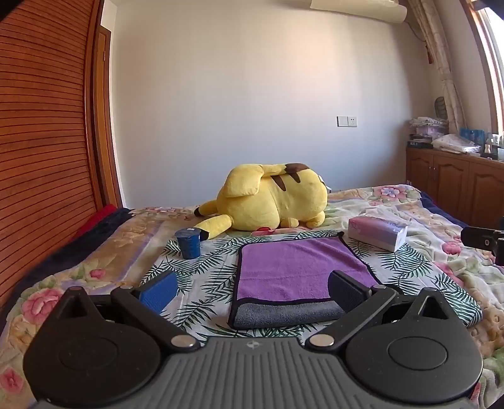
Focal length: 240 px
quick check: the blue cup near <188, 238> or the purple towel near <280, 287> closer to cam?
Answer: The purple towel.
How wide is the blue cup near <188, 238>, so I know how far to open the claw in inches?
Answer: 2.1 in.
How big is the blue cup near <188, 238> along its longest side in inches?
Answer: 3.1 in.
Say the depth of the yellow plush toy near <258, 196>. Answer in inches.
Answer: 29.6 in.
